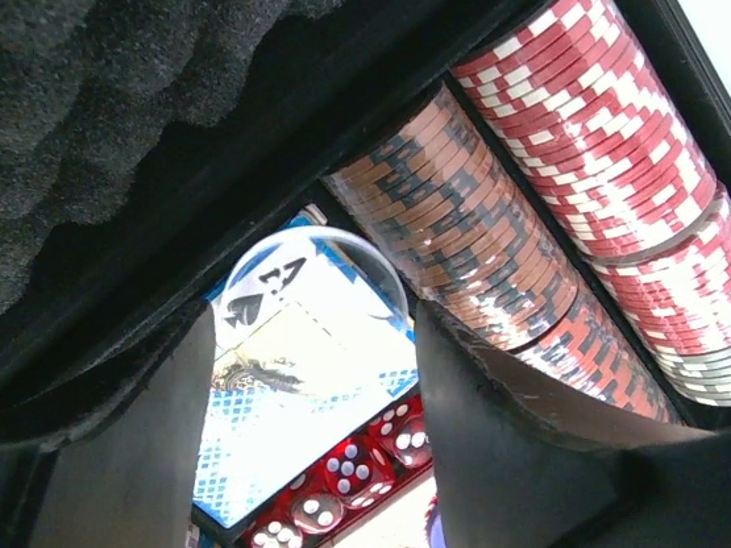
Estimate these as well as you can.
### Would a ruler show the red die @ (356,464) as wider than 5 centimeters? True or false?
false

